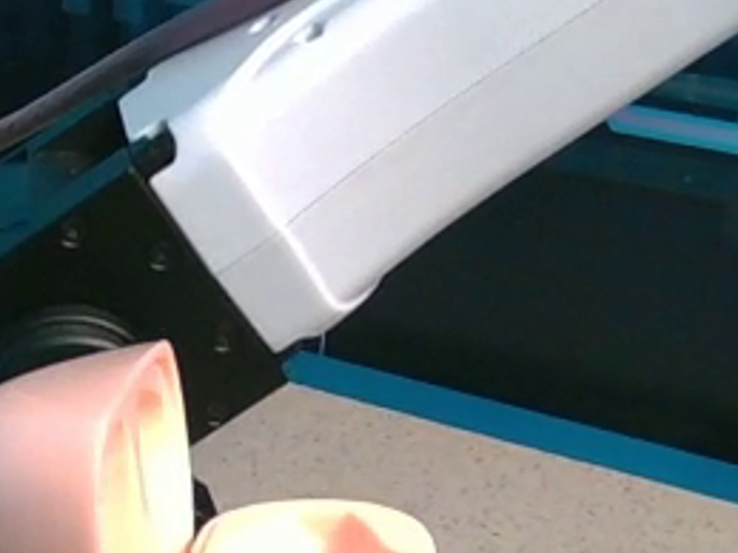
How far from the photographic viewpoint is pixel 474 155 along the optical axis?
0.23m

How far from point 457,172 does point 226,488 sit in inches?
17.55

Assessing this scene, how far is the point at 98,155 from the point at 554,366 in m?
0.57

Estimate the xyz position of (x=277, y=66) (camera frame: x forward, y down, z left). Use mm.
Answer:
(220, -41, 18)

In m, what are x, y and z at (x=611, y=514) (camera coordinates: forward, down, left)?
(0.664, 0.142, -0.144)

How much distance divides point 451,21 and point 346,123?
29mm

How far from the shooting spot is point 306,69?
21.9 centimetres

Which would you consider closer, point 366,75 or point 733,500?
point 366,75

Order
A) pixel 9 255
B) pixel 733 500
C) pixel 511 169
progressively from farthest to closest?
pixel 733 500 > pixel 511 169 > pixel 9 255

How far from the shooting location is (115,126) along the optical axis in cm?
24.4

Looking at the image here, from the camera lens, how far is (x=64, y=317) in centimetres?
20.6

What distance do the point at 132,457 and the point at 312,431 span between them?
647 millimetres

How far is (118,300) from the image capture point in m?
0.21

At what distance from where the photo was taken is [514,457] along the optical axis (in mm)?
715

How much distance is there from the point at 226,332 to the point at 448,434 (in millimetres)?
524

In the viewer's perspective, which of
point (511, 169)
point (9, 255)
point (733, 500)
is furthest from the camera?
point (733, 500)

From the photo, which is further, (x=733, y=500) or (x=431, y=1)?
(x=733, y=500)

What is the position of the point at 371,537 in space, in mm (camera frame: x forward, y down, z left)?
(85, 20, 0)

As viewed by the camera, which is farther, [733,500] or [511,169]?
[733,500]

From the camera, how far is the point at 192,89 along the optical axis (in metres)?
0.23

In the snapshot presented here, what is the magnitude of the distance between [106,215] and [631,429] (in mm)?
621

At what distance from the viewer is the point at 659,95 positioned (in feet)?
2.28

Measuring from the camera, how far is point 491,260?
76.9 cm
